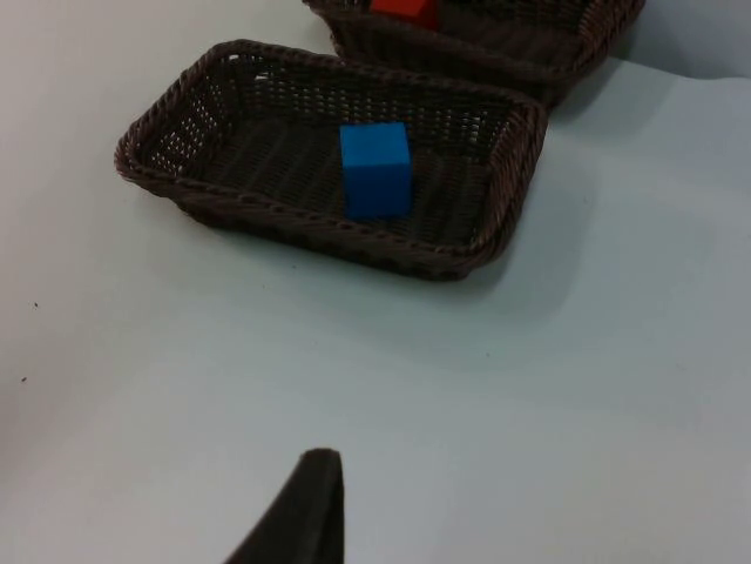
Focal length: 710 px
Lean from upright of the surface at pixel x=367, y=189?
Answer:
~3°
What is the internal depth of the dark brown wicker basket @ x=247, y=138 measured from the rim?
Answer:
~2.0 in
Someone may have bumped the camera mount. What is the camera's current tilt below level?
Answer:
~47°
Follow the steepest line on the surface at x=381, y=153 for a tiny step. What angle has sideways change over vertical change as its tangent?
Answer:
~87°
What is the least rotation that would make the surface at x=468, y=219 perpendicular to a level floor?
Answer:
~89°
